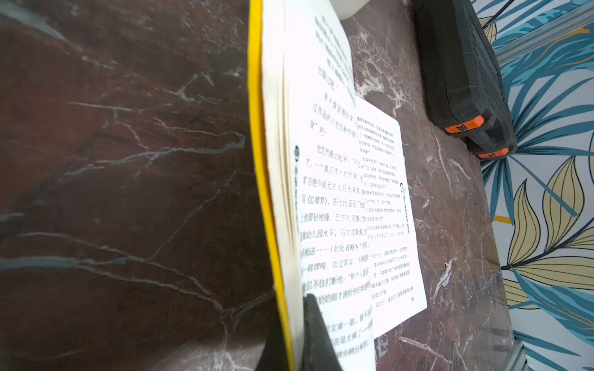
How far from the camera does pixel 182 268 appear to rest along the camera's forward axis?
0.383ft

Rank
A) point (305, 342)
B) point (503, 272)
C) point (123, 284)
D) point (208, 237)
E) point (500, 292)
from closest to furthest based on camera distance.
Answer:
point (305, 342), point (123, 284), point (208, 237), point (500, 292), point (503, 272)

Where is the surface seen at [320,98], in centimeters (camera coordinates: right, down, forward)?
(1.2, -4.0, 10.2)

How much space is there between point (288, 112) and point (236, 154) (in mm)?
77

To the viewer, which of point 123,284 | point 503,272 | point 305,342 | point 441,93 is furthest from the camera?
point 503,272

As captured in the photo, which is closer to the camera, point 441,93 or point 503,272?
point 441,93

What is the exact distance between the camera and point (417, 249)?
284 millimetres

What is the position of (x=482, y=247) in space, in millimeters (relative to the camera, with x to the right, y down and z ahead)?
(421, 133, 470)

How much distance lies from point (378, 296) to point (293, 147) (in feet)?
0.604

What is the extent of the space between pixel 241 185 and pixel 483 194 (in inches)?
26.76

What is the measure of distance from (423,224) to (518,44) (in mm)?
675

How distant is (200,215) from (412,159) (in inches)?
12.32

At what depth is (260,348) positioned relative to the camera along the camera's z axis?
0.442ft

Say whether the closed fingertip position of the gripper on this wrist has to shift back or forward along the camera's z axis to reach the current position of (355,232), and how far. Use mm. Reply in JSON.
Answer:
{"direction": "forward", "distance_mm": 32}

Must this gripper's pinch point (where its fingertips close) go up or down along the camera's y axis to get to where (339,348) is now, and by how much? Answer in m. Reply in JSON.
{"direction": "down", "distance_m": 0.031}

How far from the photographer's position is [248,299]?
0.136 metres

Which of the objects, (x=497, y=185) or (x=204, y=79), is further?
(x=497, y=185)

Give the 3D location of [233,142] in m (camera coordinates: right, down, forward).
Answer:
(-0.045, -0.029, 0.148)

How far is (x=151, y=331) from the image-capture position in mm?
104

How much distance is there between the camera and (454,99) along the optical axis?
1.145ft

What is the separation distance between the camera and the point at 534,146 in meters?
0.559

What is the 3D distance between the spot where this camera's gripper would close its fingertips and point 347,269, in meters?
0.038

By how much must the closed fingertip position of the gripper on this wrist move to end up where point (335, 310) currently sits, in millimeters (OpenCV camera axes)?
(21, 11, 13)

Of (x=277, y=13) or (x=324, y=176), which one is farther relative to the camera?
(x=324, y=176)

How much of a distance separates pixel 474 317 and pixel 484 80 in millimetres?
406

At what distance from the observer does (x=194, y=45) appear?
0.465ft

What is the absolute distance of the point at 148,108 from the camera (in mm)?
120
